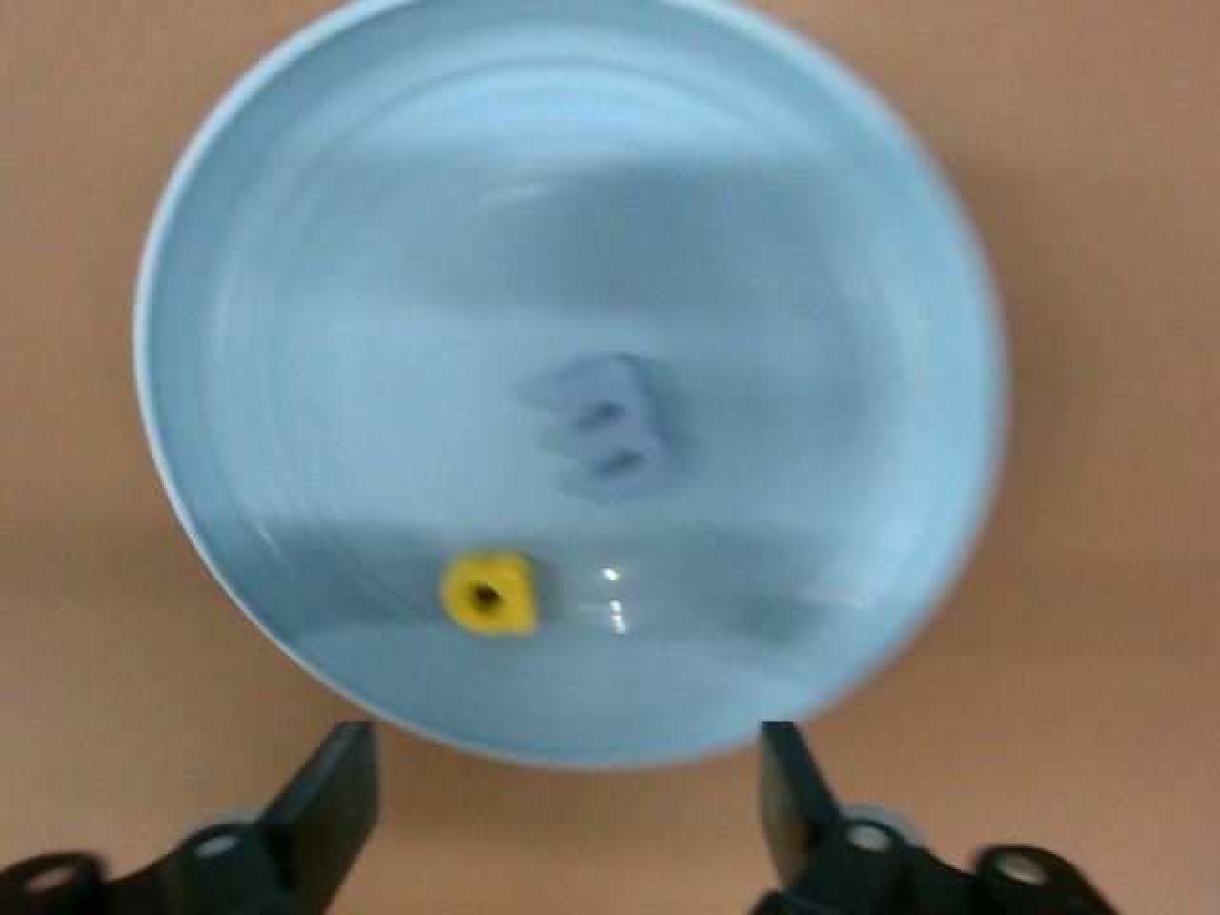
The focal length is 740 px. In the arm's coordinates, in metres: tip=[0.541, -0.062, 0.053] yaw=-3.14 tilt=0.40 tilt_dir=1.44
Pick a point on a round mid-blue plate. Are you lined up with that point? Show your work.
Round mid-blue plate: pixel (460, 218)
Spot straight below the gripper: (588, 597)
Gap right in the picture ~ -0.027 m
Gap up in the picture ~ 0.104 m
Picture right, in the arm's axes = (cos(yaw), sin(yaw)) = (cos(-3.14), sin(-3.14)) = (-1.000, -0.002)
Picture up, in the arm's axes = (-sin(yaw), cos(yaw)) = (0.002, -1.000)
Move = gap right * picture right + gap up * picture up = -0.027 * (-1.000, -0.002) + 0.104 * (0.002, -1.000) = (0.027, -0.104) m
Target = tip + move = (0.541, -0.062) + (0.027, -0.104) = (0.568, -0.166) m
Distance to move = sqrt(0.027**2 + (-0.104)**2) = 0.107 m
Lined up (within 0.02 m)? 0.107 >= 0.02, so no
